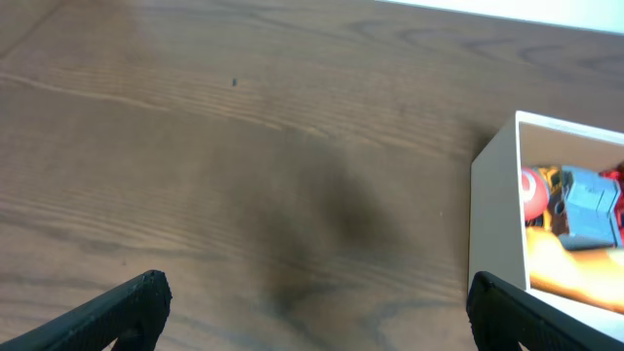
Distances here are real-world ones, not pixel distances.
Query: Please compute the straight-line distance between pixel 344,311 and pixel 331,24.
Result: 45.9cm
Query: Farther one, pixel 40,135 or pixel 331,24?
Result: Pixel 331,24
Query: Is pixel 262,33 or pixel 73,265 the nearer one?
Result: Pixel 73,265
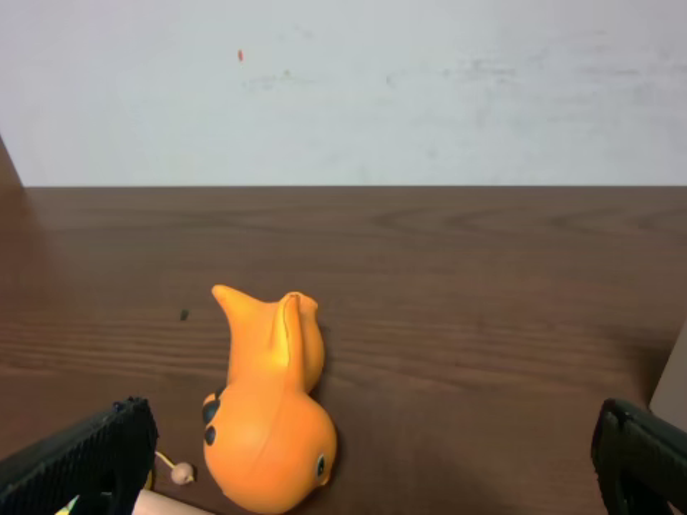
Query: Please compute the straight-line distance between pixel 571,489 and pixel 411,272.
Result: 22.9cm
Query: Farther one, pixel 411,272 or pixel 660,89?
Result: Pixel 660,89
Query: Is pixel 402,422 or pixel 571,489 the nearer one?
Result: Pixel 571,489
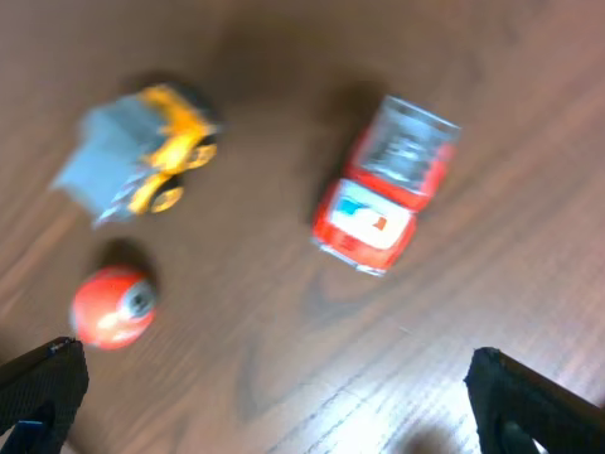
Query: Please compute the straight-line distance between pixel 580,423 and pixel 342,274.
Result: 24.2cm
Query: Is pixel 42,338 or pixel 599,32 the nearer one?
Result: Pixel 599,32
